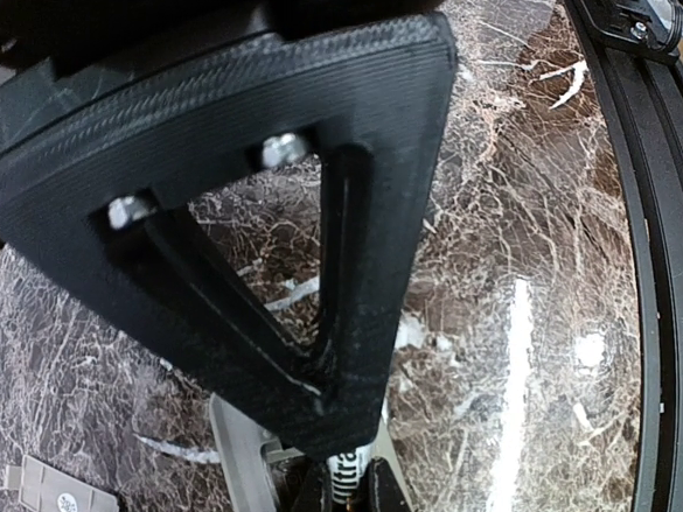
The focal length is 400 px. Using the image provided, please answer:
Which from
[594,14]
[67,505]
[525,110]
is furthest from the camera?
[594,14]

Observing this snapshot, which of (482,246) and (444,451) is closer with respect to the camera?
(444,451)

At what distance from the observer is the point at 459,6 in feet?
0.692

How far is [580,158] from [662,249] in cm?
5.5

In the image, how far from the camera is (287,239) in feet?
0.496

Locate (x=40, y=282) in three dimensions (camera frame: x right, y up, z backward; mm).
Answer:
(-146, -12, -156)

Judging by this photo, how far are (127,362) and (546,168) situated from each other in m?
0.189

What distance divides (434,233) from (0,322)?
0.211 metres

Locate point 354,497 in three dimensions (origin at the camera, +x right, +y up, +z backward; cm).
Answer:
(0.3, -5.9, -8.5)

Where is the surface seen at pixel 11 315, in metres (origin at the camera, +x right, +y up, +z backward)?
(-0.164, -0.028, -0.150)

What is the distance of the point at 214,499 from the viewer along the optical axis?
113 millimetres

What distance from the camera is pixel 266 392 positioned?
72 mm

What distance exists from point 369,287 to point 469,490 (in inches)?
3.50

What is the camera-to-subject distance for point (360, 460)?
3.37 inches

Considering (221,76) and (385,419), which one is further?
(385,419)

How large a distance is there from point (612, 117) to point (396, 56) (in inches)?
7.34

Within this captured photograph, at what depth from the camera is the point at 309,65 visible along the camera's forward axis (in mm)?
41

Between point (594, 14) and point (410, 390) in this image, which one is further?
point (594, 14)

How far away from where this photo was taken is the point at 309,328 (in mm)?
135

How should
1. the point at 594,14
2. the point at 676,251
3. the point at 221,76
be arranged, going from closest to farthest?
the point at 221,76 → the point at 676,251 → the point at 594,14

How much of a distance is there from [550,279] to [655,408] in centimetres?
6.6

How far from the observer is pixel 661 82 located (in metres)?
0.175

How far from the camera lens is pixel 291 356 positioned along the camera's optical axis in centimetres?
8.1
